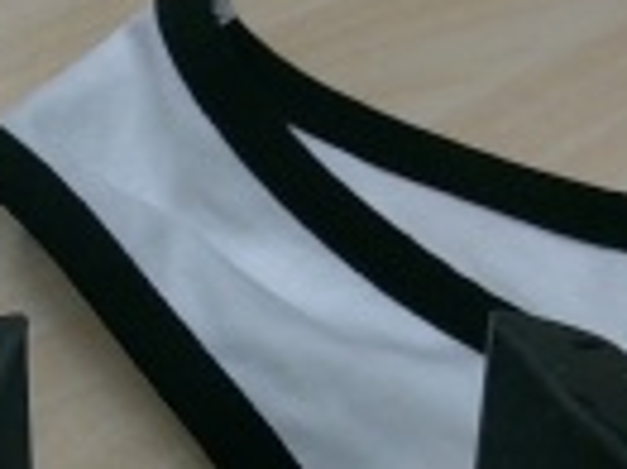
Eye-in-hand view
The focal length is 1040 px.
Estimate the real-world distance between the point at [514, 112] and the point at [74, 150].
=> I get 7.7 centimetres.
At what distance from the camera does the point at [351, 265] appear?
=> Its depth is about 16.5 centimetres.
Determine whether the point at [155, 131] is positioned at a distance of less than 8 centimetres from the camera.
=> nope
How far into the scene is the point at [289, 117], counting from the camera?
=> The camera is 18.3 centimetres from the point at [289, 117].
From where the camera stands, is the point at [409, 83] or the point at [155, 447] closer?
=> The point at [155, 447], I think.
Tell me the distance from the viewpoint to the point at [74, 150].
=> Maybe 17.3 centimetres.
Distance from the point at [155, 447] to the point at [289, 117]?
=> I get 6.4 centimetres.
What distance is the point at [514, 112] from the camera at?
=> The depth is 18.9 centimetres.
